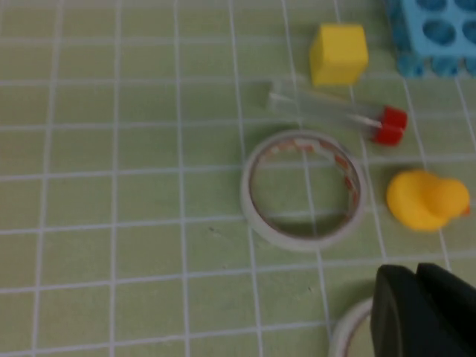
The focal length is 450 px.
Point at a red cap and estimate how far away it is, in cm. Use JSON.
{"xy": [394, 120], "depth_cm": 35.1}
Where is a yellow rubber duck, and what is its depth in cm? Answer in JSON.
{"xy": [424, 200], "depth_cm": 32.6}
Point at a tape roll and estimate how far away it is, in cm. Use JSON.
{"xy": [306, 140], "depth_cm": 34.7}
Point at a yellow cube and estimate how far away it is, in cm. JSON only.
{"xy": [338, 53], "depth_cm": 35.5}
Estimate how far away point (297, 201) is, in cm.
34.3
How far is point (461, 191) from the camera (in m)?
0.314
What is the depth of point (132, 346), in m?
0.295
